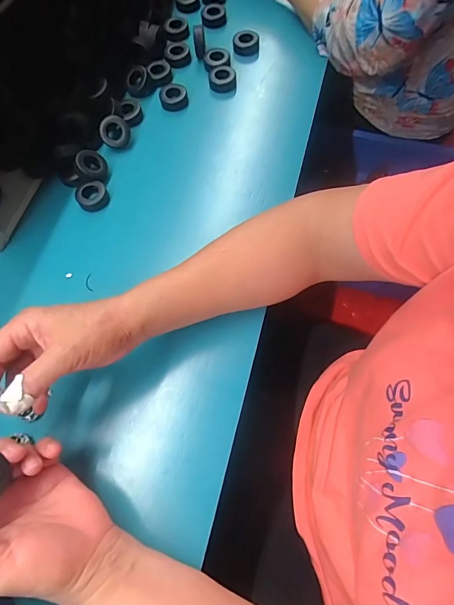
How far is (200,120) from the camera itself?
50.4cm

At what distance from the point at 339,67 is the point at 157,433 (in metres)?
0.555

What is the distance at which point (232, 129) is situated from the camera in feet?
1.646

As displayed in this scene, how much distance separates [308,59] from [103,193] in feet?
1.188

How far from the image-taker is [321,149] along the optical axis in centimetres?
78.2

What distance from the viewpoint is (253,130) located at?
499 mm

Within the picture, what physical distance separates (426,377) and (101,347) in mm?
244

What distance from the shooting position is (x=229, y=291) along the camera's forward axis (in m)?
0.347

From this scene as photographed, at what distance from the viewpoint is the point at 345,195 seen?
346 millimetres

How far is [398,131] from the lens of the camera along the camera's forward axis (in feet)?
2.374

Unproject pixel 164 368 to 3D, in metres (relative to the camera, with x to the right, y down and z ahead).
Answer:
(-0.071, 0.074, 0.425)

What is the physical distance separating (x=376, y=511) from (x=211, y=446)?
0.145 metres

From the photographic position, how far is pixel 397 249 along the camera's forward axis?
0.290 metres

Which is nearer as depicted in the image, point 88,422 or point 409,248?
point 409,248

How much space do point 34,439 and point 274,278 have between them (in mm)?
274

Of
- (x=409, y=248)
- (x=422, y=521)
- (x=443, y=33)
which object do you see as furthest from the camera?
(x=443, y=33)

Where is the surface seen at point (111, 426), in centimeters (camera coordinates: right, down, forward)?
(-12.0, 12.9, 39.3)

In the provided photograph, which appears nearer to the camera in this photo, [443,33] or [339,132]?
[443,33]

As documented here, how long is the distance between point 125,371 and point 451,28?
68.1 cm

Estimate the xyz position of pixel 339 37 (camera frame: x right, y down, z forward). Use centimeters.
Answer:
(15.0, -35.1, 49.9)

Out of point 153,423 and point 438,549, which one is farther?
point 153,423

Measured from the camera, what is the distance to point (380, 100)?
68.9cm

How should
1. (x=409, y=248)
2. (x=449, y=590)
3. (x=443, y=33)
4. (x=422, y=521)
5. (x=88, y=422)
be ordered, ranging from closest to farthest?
(x=449, y=590)
(x=422, y=521)
(x=409, y=248)
(x=88, y=422)
(x=443, y=33)
